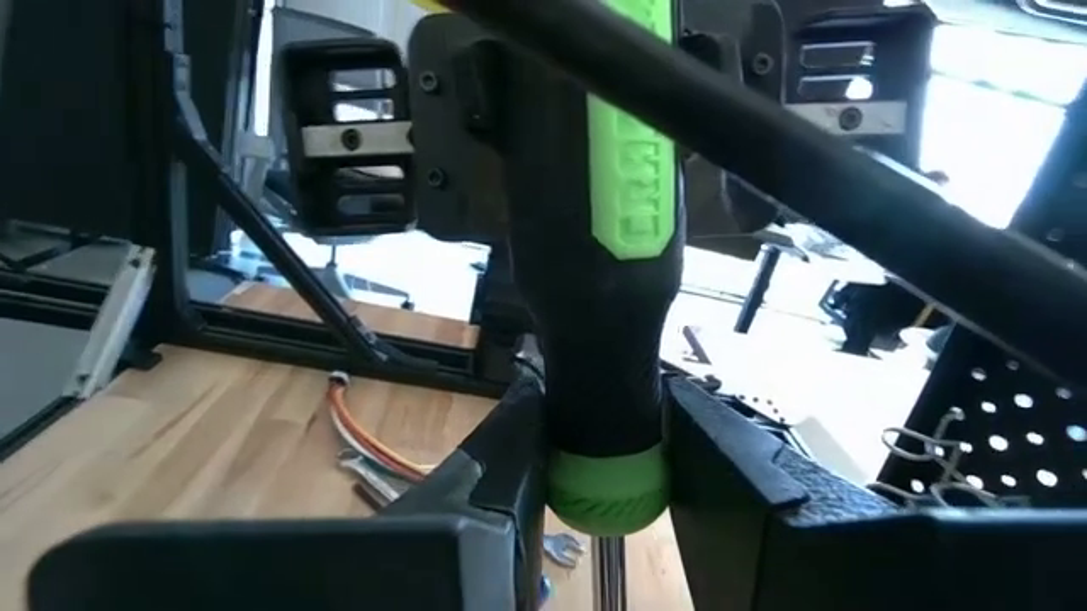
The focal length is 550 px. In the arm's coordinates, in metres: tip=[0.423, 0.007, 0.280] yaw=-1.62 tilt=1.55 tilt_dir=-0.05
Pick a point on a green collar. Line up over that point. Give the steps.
Green collar: at (605, 484)
Going straight down, the gripper lands: below the image
Offset right in the image ≈ -0.001 m
Offset up in the image ≈ -0.022 m, after correcting for the viewing angle (in raw pixels, the point is above the landing spot)
Image right, in the arm's axes = (cos(yaw), sin(yaw)) = (cos(-1.62), sin(-1.62)) = (-0.049, -0.999)
Image up, in the arm's axes = (-sin(yaw), cos(yaw)) = (0.999, -0.049)
Move = offset right * image right + offset up * image up = -0.001 * (-0.049, -0.999) + (-0.022) * (0.999, -0.049) = (-0.022, 0.002) m
New position = tip + move = (0.423, 0.007) + (-0.022, 0.002) = (0.401, 0.009) m
Length of the move = sqrt((-0.022)^2 + 0.002^2) = 0.022 m
Lined up to begin with (within 0.02 m)? 0.022 >= 0.02, so no
